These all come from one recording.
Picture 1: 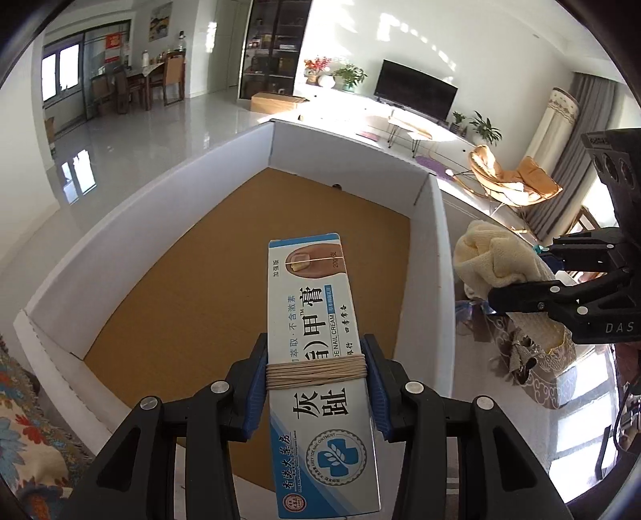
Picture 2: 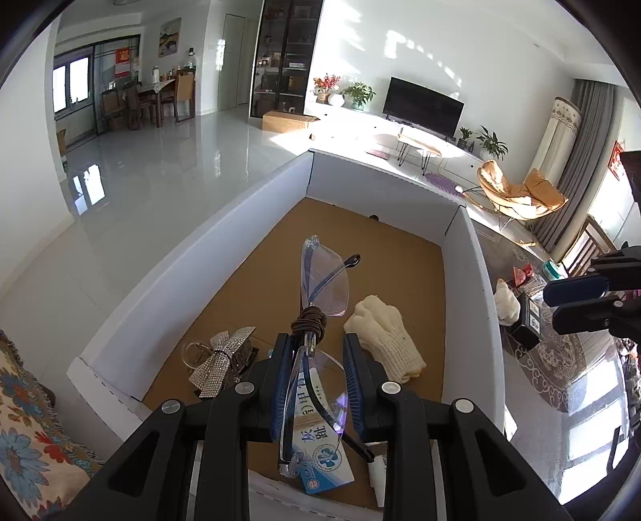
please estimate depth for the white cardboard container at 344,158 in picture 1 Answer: 39.5 cm
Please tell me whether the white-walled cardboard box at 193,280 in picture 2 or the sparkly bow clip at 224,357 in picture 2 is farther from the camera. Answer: the white-walled cardboard box
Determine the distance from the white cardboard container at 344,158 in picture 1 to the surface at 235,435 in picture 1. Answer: 42.6 cm
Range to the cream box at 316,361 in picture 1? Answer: 10.0 cm
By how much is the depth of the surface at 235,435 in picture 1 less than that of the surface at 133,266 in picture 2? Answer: 101.8 cm
